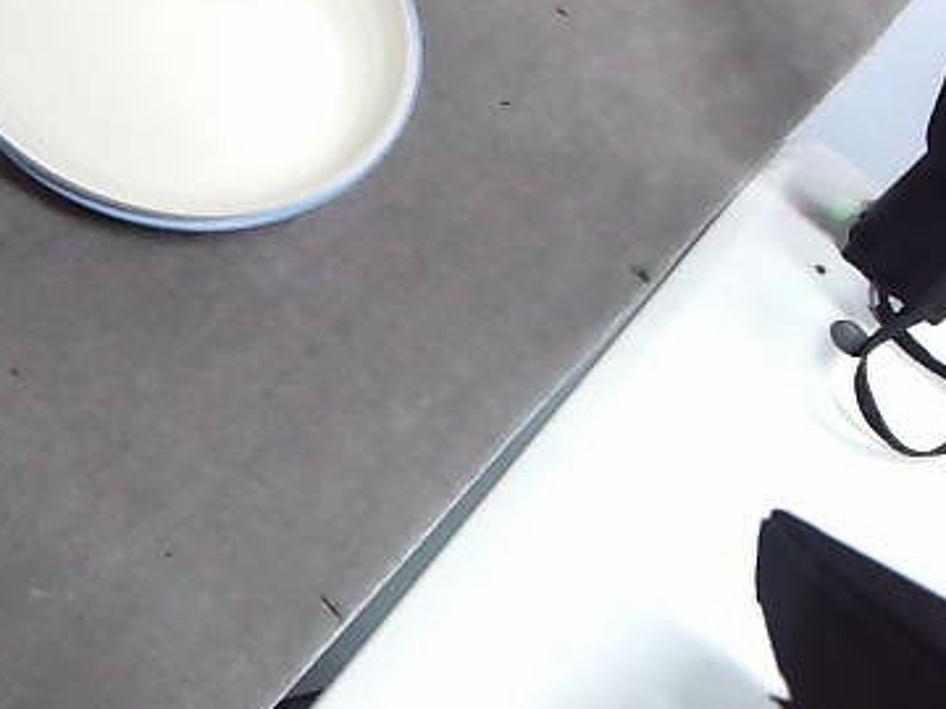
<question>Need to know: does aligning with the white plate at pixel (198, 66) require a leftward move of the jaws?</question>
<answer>yes</answer>
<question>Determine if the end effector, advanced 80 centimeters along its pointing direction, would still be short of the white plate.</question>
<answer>no</answer>
